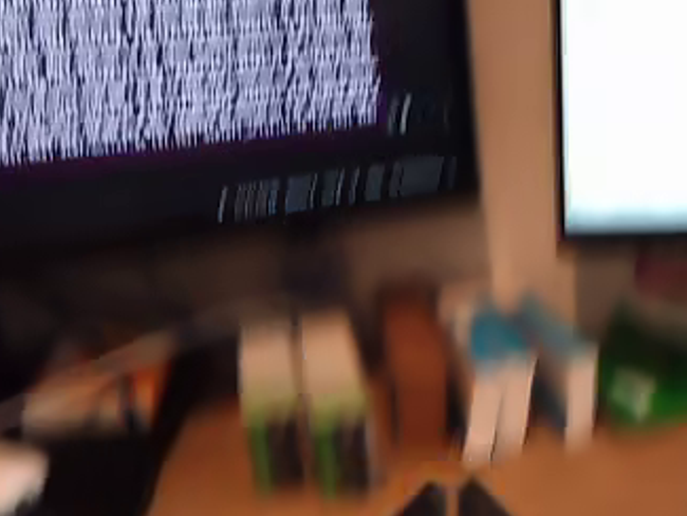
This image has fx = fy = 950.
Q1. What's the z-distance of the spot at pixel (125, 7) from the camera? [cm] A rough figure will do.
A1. 48 cm

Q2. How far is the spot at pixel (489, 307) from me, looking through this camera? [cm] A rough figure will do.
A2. 59 cm

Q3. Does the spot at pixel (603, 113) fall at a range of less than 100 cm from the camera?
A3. Yes

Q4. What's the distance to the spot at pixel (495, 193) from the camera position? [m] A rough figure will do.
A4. 0.57 m

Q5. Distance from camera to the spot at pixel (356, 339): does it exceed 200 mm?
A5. Yes

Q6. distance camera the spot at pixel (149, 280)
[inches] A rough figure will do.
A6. 24 in

